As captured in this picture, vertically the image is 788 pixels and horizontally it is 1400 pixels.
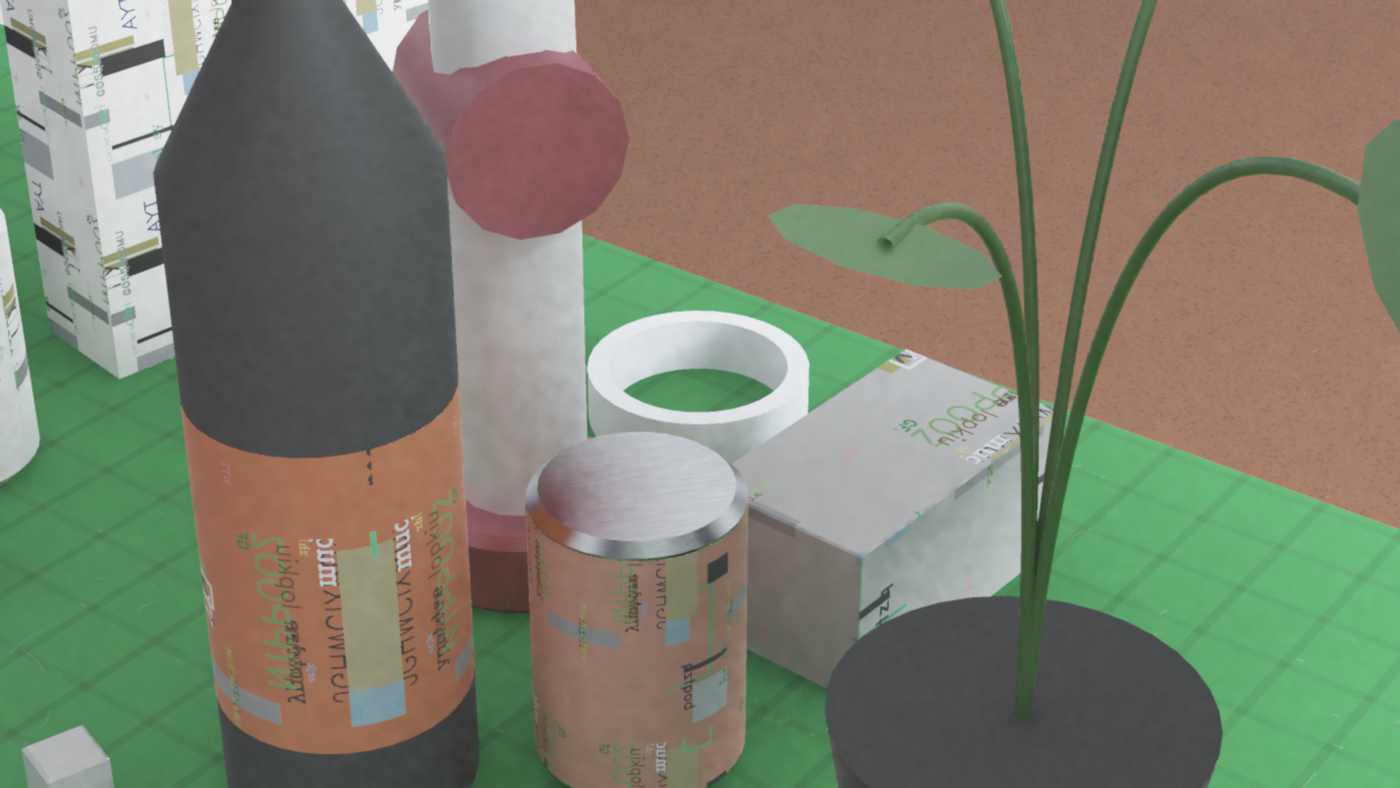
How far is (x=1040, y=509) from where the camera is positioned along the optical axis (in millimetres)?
718

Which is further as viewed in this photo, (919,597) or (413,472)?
(919,597)

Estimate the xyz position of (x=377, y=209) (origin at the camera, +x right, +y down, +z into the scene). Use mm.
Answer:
(-94, -54, 744)

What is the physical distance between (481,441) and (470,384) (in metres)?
0.024

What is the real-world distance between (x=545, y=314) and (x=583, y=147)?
2.81 inches

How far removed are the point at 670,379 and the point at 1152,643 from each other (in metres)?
0.379

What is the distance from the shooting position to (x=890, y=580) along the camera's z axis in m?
0.911

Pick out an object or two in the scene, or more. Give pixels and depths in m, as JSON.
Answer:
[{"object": "can", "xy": [638, 612], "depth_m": 0.828}, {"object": "box", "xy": [881, 509], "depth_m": 0.914}]

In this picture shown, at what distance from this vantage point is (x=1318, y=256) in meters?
2.590

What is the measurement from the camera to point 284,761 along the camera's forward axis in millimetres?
842

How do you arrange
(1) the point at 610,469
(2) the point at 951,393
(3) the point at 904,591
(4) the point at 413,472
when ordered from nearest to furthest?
(4) the point at 413,472 → (1) the point at 610,469 → (3) the point at 904,591 → (2) the point at 951,393

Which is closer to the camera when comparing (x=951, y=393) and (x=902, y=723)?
(x=902, y=723)

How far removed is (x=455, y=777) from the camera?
2.854 ft

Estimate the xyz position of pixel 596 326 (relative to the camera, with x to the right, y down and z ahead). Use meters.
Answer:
(-0.047, -0.031, 1.158)

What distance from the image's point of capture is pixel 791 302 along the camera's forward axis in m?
2.507

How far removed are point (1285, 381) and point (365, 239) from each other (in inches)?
69.17

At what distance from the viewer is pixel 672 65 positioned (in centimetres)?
299.2

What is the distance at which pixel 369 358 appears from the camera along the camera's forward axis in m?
0.765
